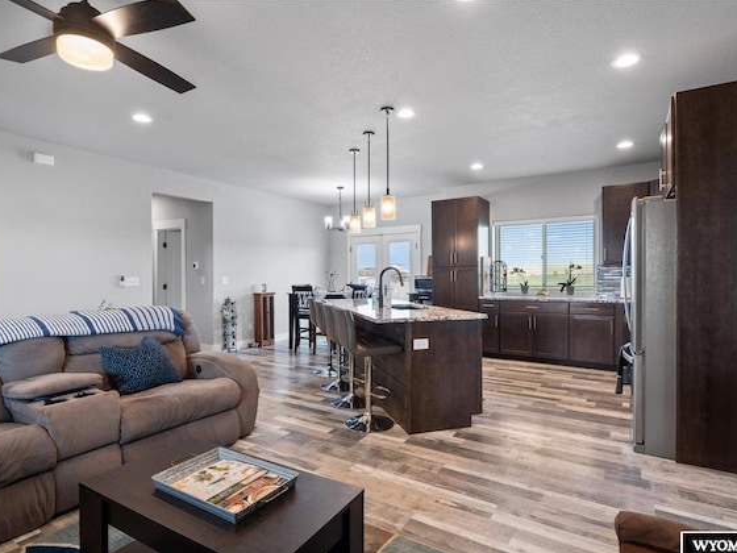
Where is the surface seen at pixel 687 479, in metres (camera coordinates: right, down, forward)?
(1.91, 1.21, 2.35)

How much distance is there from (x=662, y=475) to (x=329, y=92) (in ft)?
11.8

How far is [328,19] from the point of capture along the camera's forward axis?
2.41 meters

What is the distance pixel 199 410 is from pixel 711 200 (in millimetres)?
3529

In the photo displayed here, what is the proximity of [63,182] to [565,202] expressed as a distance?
6.66 meters

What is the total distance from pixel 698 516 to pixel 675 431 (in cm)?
74

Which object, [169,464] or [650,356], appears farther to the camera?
[650,356]

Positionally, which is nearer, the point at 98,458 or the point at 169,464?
the point at 169,464

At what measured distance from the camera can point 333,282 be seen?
9.18m

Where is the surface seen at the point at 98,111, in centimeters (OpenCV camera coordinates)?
(-250, -153, 385)

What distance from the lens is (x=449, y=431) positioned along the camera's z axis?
125 inches

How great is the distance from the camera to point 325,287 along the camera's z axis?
30.1 feet

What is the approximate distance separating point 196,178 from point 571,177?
5747 mm

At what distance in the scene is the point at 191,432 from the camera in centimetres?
271

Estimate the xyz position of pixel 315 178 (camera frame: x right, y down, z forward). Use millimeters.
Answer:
(-838, -1552, 6458)

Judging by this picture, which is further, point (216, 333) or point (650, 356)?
point (216, 333)

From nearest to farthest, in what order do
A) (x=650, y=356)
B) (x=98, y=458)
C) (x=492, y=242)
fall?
(x=98, y=458)
(x=650, y=356)
(x=492, y=242)

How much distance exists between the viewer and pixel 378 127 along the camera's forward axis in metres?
4.16

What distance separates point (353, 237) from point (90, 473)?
7.08 meters

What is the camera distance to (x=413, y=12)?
2.33 meters

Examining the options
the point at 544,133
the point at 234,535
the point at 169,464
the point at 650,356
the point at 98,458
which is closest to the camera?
the point at 234,535

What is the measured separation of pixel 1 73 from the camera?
3.12m

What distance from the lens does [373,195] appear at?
8.01m
